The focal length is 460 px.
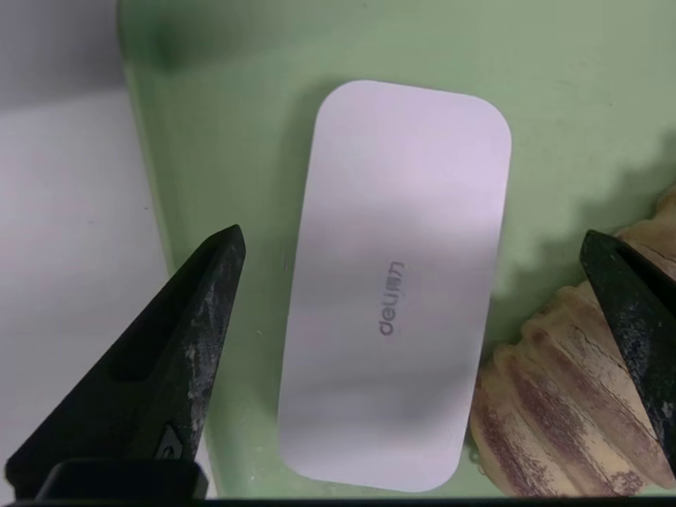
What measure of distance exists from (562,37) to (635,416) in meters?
0.129

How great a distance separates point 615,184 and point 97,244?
19.6 centimetres

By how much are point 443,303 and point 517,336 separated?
4.7 cm

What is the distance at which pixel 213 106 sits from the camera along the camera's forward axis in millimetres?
170

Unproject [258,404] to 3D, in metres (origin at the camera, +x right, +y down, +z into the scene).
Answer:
(-0.030, 0.058, 0.177)

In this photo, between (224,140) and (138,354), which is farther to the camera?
(224,140)

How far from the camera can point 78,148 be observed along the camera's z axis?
0.179 metres

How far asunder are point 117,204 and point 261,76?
7.3 cm

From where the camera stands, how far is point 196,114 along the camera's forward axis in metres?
0.170

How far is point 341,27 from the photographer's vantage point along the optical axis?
16.3 cm

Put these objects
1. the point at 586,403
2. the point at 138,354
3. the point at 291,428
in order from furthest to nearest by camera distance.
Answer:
the point at 291,428 > the point at 586,403 > the point at 138,354

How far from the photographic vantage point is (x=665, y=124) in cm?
15.4

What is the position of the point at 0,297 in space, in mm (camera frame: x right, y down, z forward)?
(-130, 17, 186)

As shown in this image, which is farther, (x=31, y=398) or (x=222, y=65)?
(x=31, y=398)

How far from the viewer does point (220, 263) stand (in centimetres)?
10.8

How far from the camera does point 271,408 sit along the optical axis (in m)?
0.176

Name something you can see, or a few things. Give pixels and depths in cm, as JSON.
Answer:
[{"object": "white case", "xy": [384, 393], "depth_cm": 14.4}]

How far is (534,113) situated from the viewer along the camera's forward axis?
158 mm
